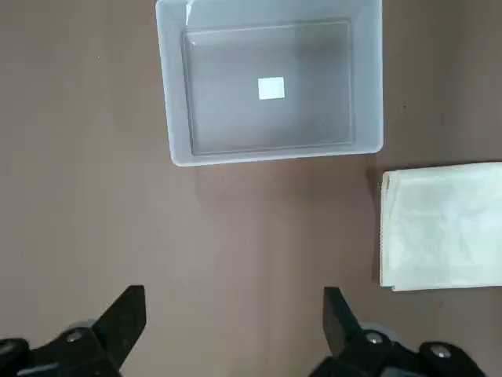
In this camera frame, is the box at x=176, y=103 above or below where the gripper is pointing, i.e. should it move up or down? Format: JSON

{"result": "up"}

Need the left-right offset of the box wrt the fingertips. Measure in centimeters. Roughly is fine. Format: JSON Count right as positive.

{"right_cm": -12}

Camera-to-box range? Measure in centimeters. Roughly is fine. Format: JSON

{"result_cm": 49}

